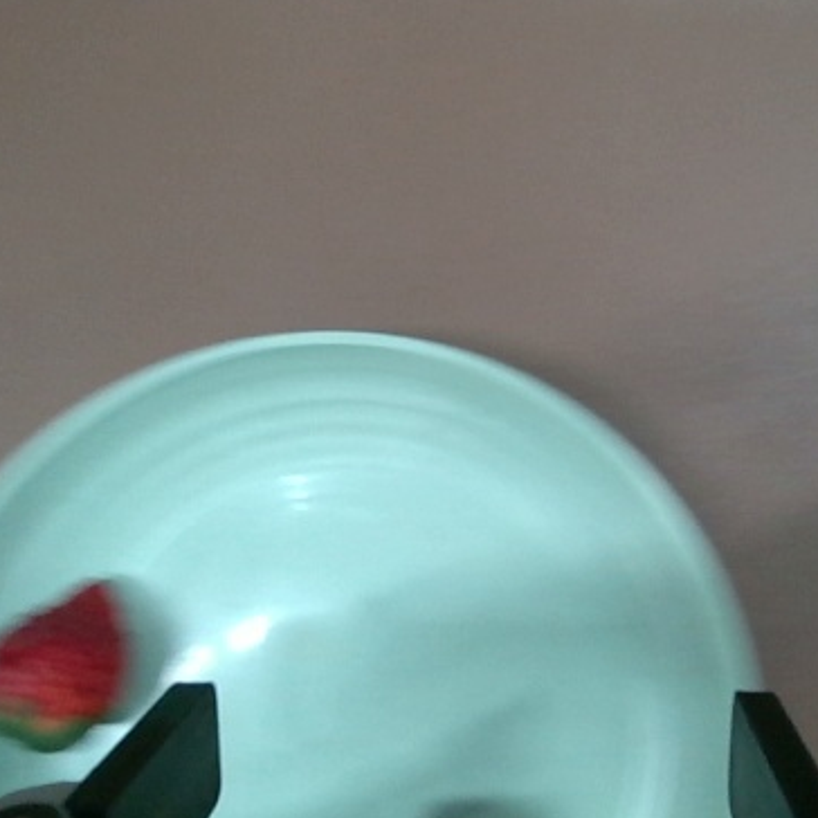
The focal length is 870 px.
Query: If one arm comes in from the left edge of the photo and another from the right, which arm is farther from the strawberry at column 57, row 668, right or left?
Result: right
Query: To approach the strawberry at column 57, row 668 from its side facing toward the gripper, should you come in from the right or left, in the camera's view?
Result: right
